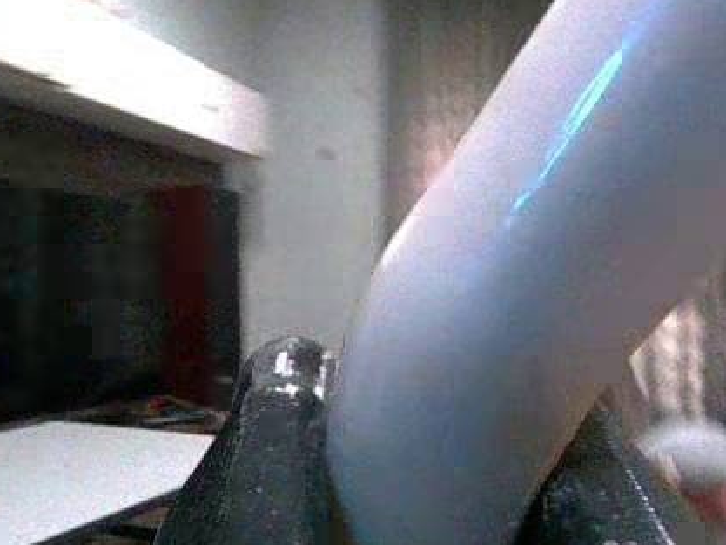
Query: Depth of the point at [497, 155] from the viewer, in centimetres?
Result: 6.2 centimetres
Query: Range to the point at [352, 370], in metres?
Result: 0.066 metres
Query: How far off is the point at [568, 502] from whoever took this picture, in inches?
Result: 2.4 inches
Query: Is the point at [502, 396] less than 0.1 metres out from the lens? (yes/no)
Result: yes
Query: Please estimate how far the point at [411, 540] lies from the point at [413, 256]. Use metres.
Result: 0.026 metres
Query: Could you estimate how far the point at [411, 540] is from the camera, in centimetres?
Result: 6.3 centimetres
